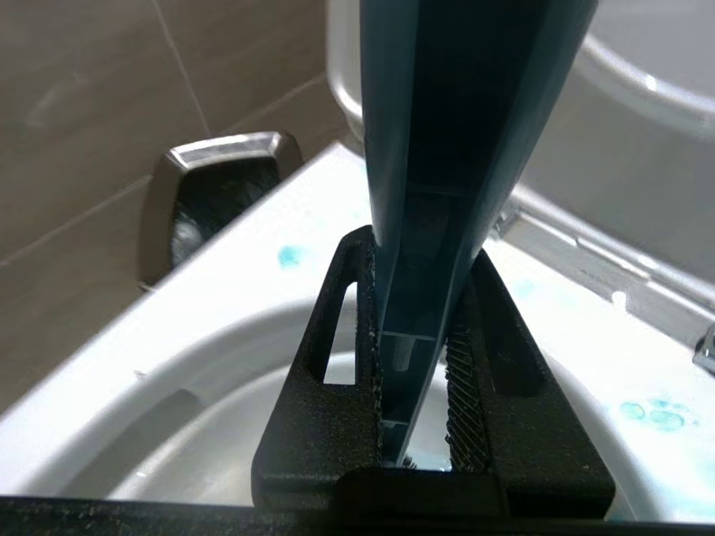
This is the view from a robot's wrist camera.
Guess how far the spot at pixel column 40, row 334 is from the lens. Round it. about 62 cm
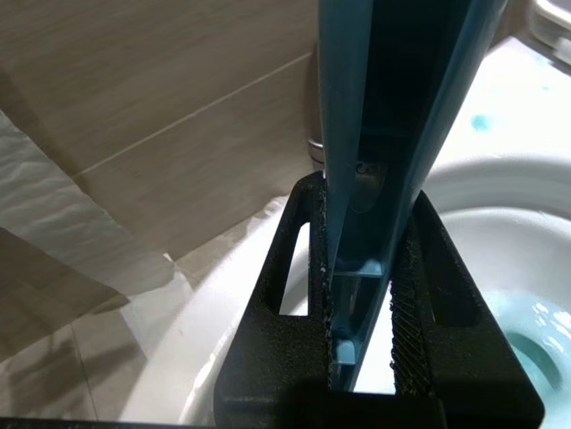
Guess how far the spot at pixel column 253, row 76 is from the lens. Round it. about 64 cm
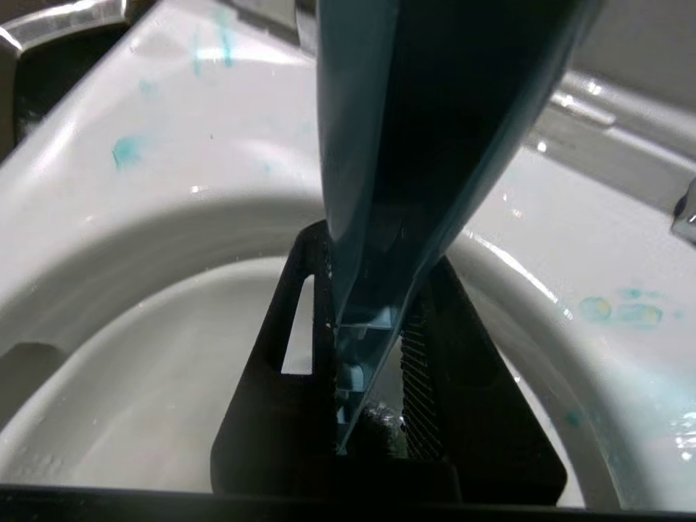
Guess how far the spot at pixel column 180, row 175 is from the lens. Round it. about 20 cm
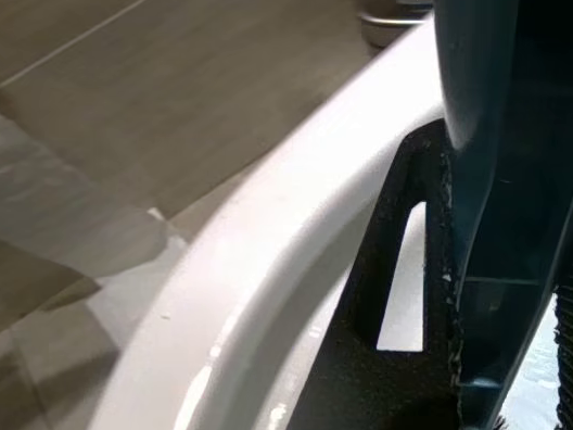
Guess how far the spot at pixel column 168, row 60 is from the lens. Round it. about 71 cm
